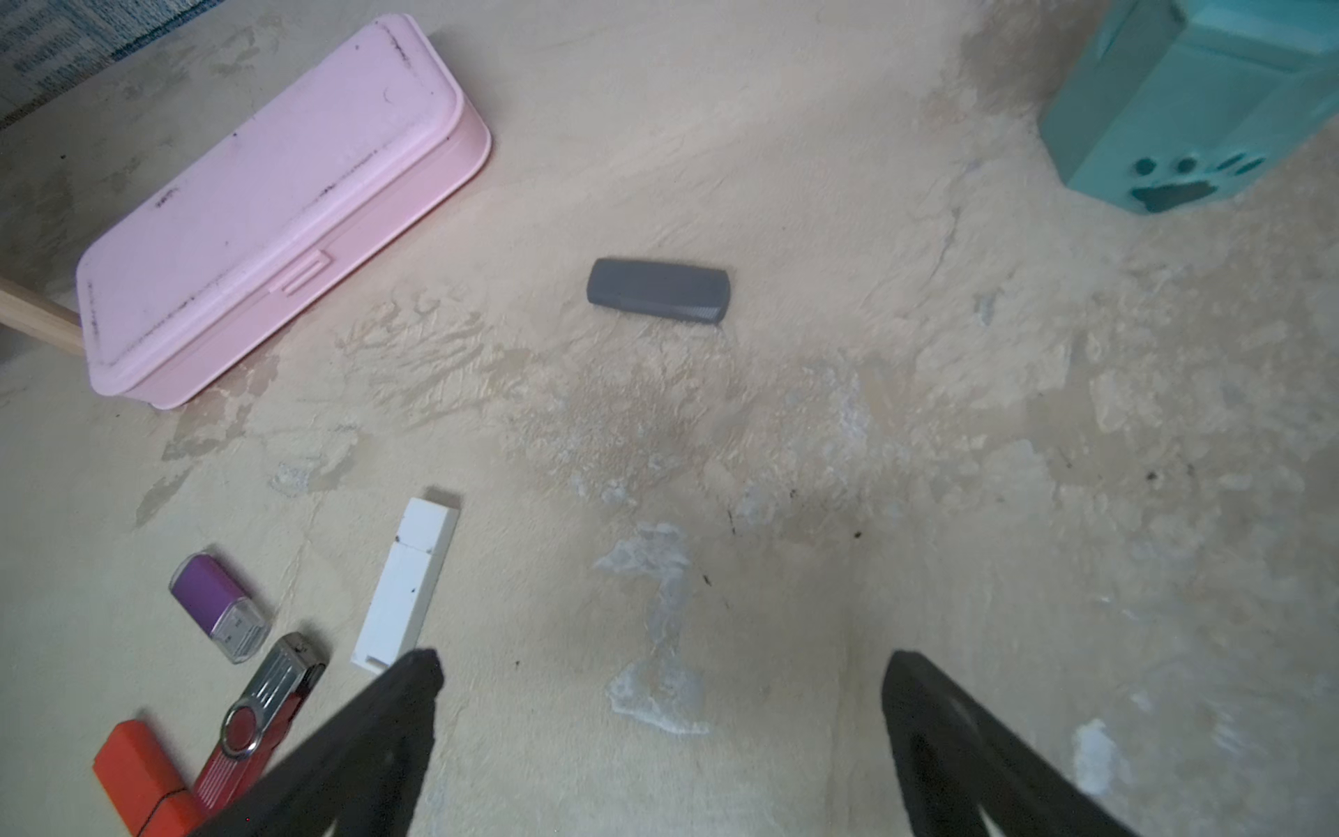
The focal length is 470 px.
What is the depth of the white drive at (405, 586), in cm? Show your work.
Real size ≈ 2.0 cm
Edge pixels: (380, 578), (432, 596)
Size in the image = sqrt((432 - 380)^2 + (596 - 578)^2) = 55 px
Depth = focal length * real size / size in the image = 470 * 2.0 / 55 = 17.1 cm
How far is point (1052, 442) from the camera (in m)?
0.14
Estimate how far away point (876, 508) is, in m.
0.15
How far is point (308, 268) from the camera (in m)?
0.21
